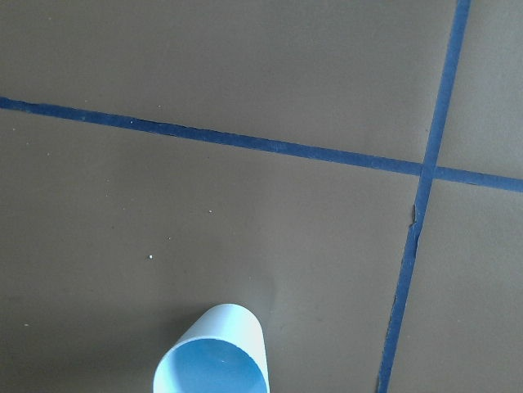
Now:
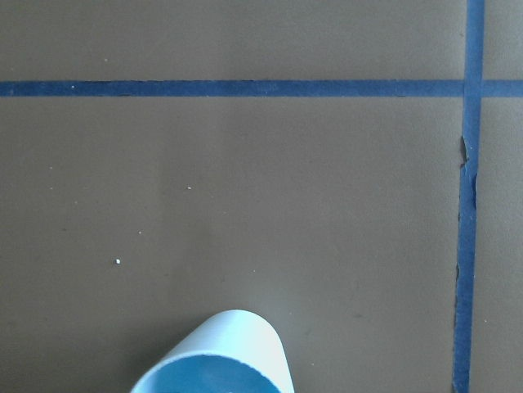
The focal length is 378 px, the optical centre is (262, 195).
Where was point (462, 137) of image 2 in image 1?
[413, 205]
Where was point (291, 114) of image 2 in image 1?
[293, 169]
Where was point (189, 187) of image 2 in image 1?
[210, 210]
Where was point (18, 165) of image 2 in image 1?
[82, 175]
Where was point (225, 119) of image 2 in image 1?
[243, 164]
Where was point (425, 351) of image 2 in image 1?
[362, 351]
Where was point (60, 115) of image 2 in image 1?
[119, 142]
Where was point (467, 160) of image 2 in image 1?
[414, 222]
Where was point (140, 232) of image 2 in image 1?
[169, 238]
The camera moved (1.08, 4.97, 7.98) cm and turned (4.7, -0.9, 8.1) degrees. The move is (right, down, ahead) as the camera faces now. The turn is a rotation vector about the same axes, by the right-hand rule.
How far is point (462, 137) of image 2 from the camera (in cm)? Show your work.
In image 1: (413, 205)
Lens distortion: small
Corrected for the turn = (413, 205) rotated by (-4.7, 0.9, -8.1) degrees = (423, 214)
Disparity in y = 214 - 137 = 77 px
Pixels from centre = 214 - 195 = 19 px
Depth = (focal length × move down - pixels from centre × move ahead) / disparity = (378 × 4.97 - 19 × 7.98) / 77 = (1878.66 - 151.62) / 77 = 1727.04 / 77 = 22.4 cm
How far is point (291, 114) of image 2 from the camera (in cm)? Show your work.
In image 1: (293, 169)
Lens distortion: small
Corrected for the turn = (293, 169) rotated by (-4.7, 0.9, -8.1) degrees = (297, 195)
Disparity in y = 195 - 114 = 81 px
Pixels from centre = 195 - 195 = 0 px
Depth = (focal length × move down - pixels from centre × move ahead) / disparity = (378 × 4.97 - 0 × 7.98) / 81 = (1878.66 - 0) / 81 = 1878.66 / 81 = 23.2 cm
